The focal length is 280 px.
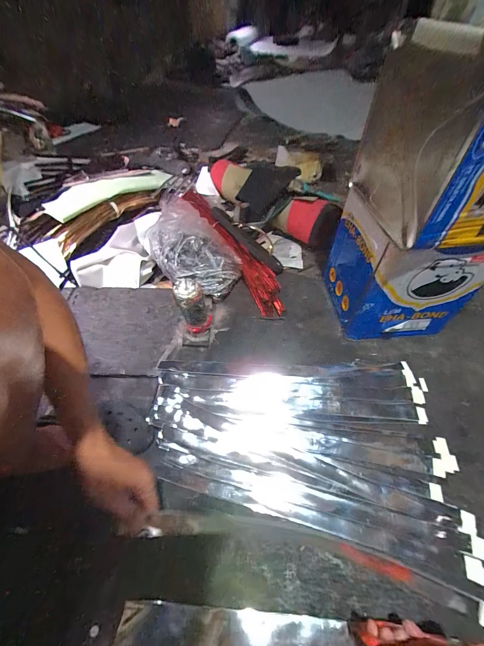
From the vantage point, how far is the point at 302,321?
2.226 feet

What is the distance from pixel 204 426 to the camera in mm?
531

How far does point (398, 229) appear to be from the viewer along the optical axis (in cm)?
46.3

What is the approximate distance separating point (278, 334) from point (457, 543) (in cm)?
45.6

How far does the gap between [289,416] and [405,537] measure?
247 millimetres

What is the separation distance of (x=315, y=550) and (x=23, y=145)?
1275mm

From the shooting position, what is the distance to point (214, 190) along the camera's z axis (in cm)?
99.4

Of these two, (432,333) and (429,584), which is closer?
(429,584)

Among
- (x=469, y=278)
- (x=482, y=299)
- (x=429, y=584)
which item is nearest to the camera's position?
(x=429, y=584)

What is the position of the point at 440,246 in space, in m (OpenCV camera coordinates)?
(0.316, -0.122, 0.450)

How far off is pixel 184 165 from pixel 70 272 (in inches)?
31.86

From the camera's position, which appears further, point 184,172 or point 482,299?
point 184,172

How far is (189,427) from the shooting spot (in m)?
0.527

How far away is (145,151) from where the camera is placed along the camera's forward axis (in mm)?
1245

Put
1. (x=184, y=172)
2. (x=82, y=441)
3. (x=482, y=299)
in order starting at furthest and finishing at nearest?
(x=184, y=172)
(x=482, y=299)
(x=82, y=441)

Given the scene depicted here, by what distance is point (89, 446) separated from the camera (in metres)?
0.345

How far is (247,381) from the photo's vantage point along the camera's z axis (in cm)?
58.4

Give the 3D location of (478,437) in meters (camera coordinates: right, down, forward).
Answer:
(0.434, 0.210, 0.519)

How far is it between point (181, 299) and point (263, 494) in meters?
0.367

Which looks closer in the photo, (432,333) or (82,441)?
(82,441)

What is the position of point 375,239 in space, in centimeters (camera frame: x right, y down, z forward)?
(24.5, -15.3, 51.9)

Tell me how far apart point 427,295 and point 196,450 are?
533mm

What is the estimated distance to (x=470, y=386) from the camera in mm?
584
